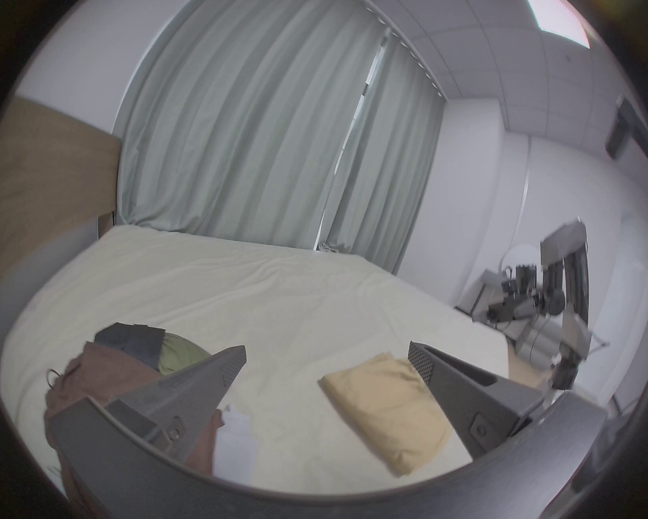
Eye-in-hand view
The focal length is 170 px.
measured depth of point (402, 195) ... 1815mm.
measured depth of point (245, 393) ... 247mm.
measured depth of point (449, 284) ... 1849mm.
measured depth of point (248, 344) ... 354mm.
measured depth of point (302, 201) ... 1281mm.
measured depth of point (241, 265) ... 754mm.
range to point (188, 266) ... 563mm.
